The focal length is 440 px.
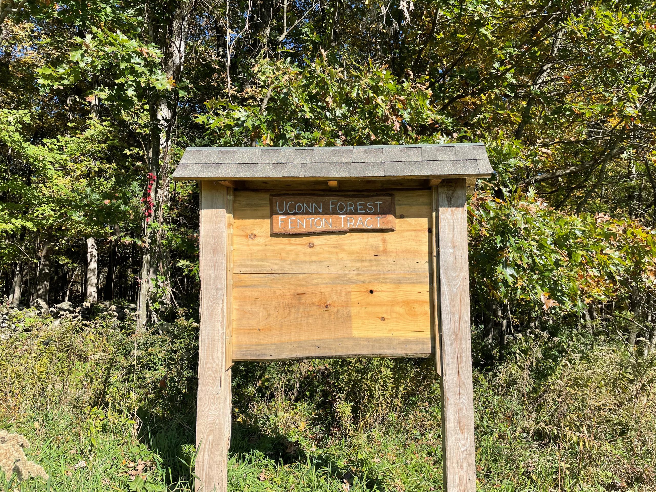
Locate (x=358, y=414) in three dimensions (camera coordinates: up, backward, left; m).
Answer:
(-1.79, -4.66, -0.33)

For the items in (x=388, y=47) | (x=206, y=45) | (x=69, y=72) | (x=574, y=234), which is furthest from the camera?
(x=206, y=45)

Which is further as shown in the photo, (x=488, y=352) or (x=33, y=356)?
(x=488, y=352)

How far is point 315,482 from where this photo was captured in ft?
11.0

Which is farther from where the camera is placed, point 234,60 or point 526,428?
point 234,60

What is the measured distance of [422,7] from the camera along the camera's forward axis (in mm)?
6512

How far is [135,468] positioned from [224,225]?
209cm

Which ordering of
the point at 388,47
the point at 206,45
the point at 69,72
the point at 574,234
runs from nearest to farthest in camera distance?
the point at 574,234
the point at 69,72
the point at 388,47
the point at 206,45

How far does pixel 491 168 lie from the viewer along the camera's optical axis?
8.55 feet

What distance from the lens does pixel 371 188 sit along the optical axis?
298 centimetres

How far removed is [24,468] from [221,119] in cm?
346

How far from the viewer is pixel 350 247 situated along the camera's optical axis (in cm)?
290

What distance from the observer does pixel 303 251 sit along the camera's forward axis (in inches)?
114

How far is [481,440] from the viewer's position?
13.5ft

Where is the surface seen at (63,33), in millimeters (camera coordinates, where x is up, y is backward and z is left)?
(3852, -7949, 4795)

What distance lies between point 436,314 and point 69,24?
9215 millimetres

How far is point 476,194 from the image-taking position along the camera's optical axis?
4512mm

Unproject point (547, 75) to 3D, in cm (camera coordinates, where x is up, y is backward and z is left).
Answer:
(272, -697, -349)

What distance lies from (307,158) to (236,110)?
2.31 metres

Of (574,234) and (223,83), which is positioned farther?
(223,83)

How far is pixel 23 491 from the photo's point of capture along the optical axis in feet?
9.23

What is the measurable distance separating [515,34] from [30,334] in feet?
25.1

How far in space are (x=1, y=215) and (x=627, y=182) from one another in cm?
1377
